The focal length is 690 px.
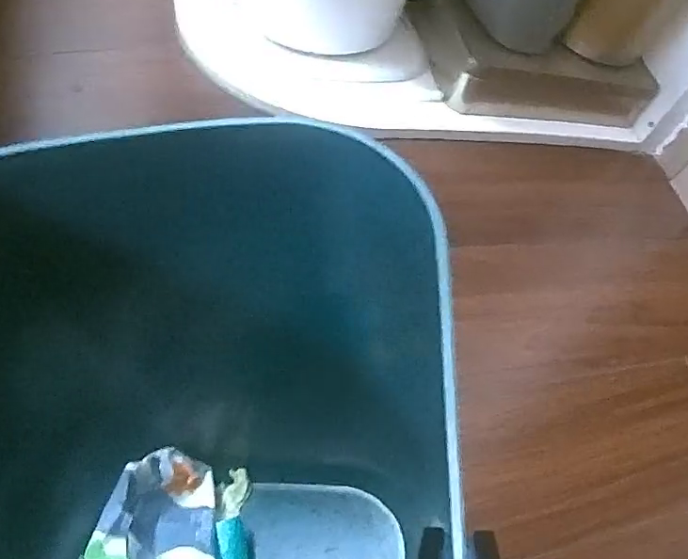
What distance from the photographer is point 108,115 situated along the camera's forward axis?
0.598 m

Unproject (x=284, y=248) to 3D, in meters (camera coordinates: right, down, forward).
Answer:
(-0.020, -0.011, 0.239)

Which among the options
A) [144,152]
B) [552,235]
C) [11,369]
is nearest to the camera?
[144,152]

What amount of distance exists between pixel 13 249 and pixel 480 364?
0.408m

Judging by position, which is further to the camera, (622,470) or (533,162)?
(533,162)

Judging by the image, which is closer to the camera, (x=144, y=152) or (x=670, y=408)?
(x=144, y=152)

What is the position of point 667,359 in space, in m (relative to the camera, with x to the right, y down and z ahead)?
(0.309, 0.072, 0.613)

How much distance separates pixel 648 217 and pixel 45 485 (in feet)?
2.157

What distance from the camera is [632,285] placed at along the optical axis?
0.649 metres

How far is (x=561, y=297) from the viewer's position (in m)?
0.615

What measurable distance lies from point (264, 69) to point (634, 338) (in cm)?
43.9

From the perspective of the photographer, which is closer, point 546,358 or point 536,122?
point 546,358

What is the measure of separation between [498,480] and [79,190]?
395 millimetres

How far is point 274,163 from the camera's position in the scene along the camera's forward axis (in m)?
0.212

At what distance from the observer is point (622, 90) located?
717mm

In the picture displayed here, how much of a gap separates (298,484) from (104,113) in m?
0.405

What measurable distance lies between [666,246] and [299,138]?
23.93 inches

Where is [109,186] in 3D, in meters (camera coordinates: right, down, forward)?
(-0.077, -0.032, 0.220)

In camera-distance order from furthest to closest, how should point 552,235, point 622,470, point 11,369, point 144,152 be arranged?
point 552,235
point 622,470
point 11,369
point 144,152

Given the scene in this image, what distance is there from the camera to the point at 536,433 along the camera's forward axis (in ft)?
1.749

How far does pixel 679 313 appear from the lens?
2.123 feet

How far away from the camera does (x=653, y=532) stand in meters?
0.509

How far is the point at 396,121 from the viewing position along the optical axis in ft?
2.169
